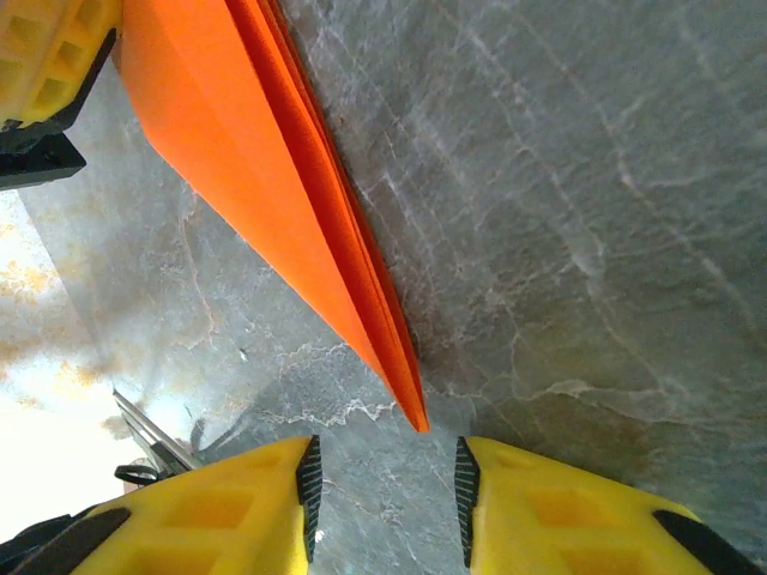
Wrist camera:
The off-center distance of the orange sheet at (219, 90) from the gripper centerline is 0.038 m to the left.
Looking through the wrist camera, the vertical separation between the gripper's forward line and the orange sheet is 0.066 m up.
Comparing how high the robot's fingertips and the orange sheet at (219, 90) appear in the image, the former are lower.
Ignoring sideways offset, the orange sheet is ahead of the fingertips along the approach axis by 0.045 m.
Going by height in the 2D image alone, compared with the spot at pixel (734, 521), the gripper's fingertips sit higher.
